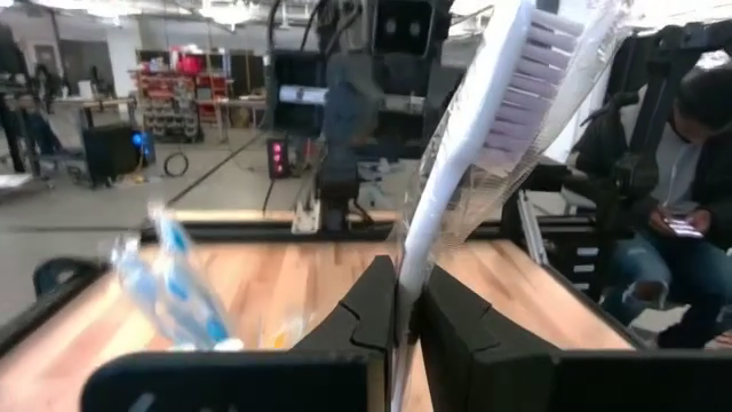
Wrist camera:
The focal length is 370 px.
[request] What's the z-distance of point (548, 79) from the camera?
[reply] 6.9 cm
[request] How far is point (618, 188) from me, looking through this camera?
[reply] 76.6 cm
[request] Please tell me whether point (257, 347) or point (546, 53) is farther from the camera.
[reply] Point (257, 347)
